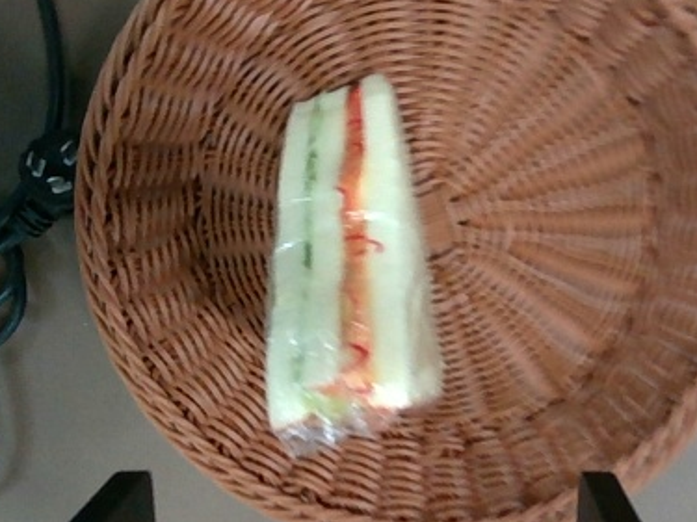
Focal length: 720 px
the sandwich left-right offset from the gripper axis ... Left by 13 mm.
fingertips → the basket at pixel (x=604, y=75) ... 225 mm.
the sandwich forward distance from tips along the gripper's axis ... 109 mm.
